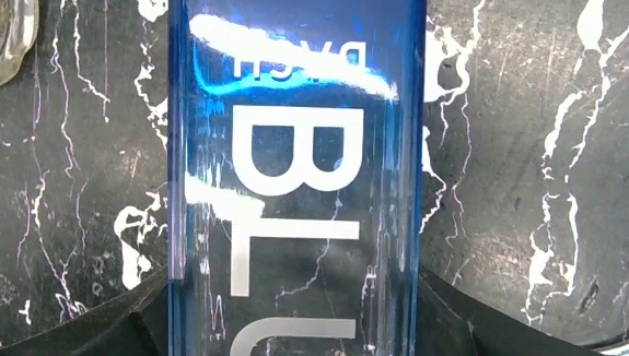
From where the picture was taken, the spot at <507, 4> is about 18.7cm away.
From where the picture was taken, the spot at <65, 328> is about 8.4cm away.
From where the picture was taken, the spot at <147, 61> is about 22.5cm away.
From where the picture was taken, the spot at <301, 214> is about 10.7cm away.
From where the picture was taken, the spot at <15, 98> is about 24.6cm away.
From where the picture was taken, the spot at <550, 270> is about 20.1cm away.
